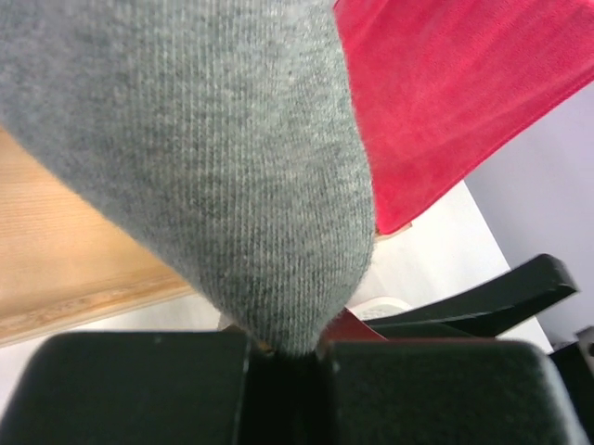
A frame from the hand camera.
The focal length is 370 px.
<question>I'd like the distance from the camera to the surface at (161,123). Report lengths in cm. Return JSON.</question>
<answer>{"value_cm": 6.9}</answer>
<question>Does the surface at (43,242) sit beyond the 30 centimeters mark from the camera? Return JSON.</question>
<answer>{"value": true}</answer>
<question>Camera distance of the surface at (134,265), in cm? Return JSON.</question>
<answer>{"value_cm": 38.9}</answer>
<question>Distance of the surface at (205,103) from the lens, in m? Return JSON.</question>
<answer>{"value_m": 0.069}</answer>
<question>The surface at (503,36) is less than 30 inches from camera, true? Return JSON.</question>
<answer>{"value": true}</answer>
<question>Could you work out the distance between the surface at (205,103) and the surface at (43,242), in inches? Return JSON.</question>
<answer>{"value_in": 14.8}</answer>
